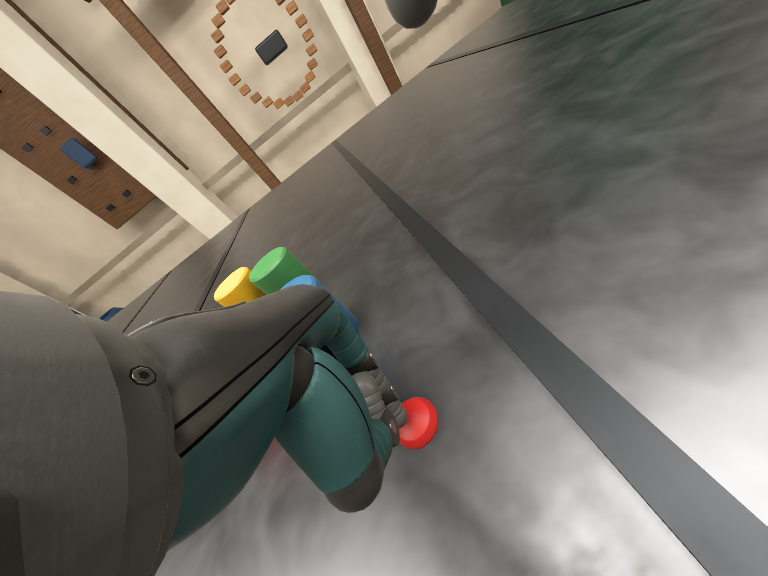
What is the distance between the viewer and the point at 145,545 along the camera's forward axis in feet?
0.129

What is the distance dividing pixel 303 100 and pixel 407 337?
3441 millimetres

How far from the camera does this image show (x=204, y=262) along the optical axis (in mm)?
961

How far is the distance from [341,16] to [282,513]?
11.384 ft

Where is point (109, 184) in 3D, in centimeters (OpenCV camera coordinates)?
(-285.2, -107.5, 285.6)

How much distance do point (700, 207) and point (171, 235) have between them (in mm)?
4405

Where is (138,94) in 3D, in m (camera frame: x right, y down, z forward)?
(-2.422, -1.909, 2.711)

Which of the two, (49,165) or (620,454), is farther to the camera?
(49,165)

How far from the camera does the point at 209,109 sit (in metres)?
2.486

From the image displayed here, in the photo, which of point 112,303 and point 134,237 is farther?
point 112,303

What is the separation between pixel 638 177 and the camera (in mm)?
210

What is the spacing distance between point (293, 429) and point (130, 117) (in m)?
3.872

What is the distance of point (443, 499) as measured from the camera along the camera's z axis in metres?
0.145

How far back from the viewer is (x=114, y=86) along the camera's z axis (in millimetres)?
2641

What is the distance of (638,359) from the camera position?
0.139 m

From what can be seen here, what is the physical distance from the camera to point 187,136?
2.978m

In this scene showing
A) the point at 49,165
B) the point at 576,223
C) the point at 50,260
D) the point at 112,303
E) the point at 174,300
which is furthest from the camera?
the point at 112,303

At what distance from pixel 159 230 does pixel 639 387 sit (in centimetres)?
442.6

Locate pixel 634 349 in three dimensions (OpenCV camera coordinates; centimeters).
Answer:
(12.9, 3.2, 14.2)

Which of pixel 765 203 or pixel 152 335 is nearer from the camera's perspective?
pixel 152 335

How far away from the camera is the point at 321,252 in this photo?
451mm

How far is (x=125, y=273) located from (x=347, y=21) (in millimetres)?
3901

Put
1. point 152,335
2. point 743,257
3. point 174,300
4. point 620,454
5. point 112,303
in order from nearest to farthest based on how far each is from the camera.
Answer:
point 152,335
point 620,454
point 743,257
point 174,300
point 112,303
